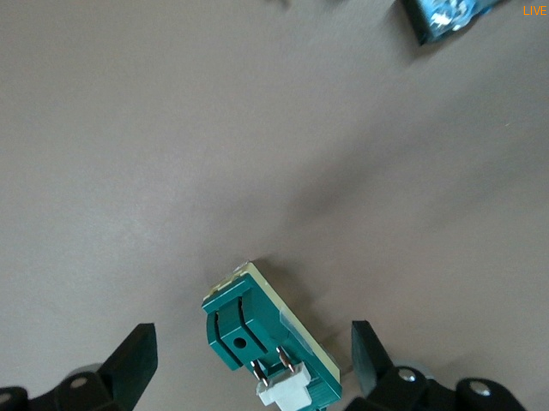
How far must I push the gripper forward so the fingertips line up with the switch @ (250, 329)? ~2.1 in
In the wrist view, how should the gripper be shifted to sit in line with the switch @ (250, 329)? left by 0.2 in / down by 1.1 in
